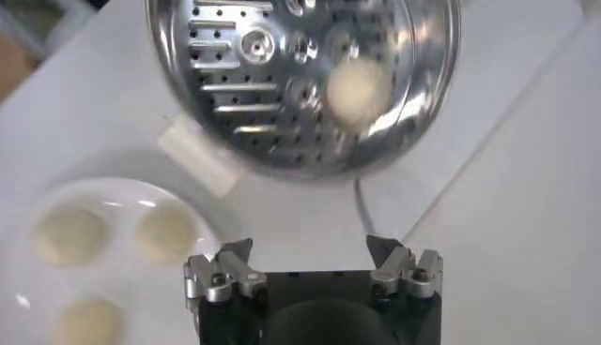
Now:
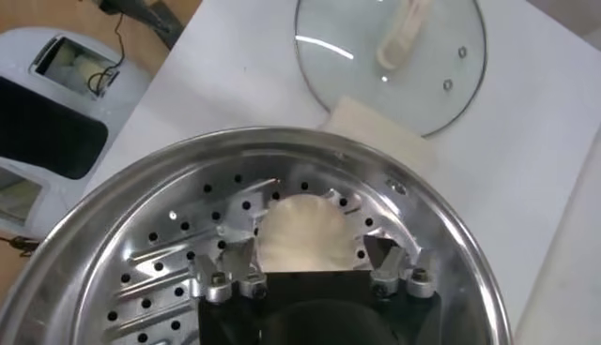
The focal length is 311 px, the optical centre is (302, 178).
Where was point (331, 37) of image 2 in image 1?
out of view
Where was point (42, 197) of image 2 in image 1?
[65, 22]
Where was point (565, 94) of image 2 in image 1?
[542, 15]
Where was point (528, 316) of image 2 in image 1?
[466, 168]
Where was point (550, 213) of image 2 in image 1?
[504, 101]
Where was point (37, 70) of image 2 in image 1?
out of view
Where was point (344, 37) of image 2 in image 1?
out of view
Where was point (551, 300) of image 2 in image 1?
[485, 163]
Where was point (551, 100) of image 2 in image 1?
[530, 17]
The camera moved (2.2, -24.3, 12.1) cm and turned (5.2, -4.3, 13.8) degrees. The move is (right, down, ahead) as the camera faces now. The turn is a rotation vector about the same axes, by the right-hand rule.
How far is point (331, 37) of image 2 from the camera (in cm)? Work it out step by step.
Same point in image 1: out of view, so can't triangulate
Estimated depth ≈ 42.4 cm
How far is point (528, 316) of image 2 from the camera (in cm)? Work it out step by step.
Same point in image 1: (466, 168)
Lens distortion: small
Without the rotation = (466, 168) rotated by (-5.2, 4.3, -13.8) degrees = (492, 153)
Shift in y = 153 − 316 = -163 px
Pixels from centre = 153 − 178 = -25 px
Depth = (focal length × move down − pixels from centre × move ahead) / shift = (311 × (-24.3) − (-25) × 12.1) / (-163) = (-7557.3 − (-302.5)) / (-163) = -7254.8 / (-163) = 44.5 cm
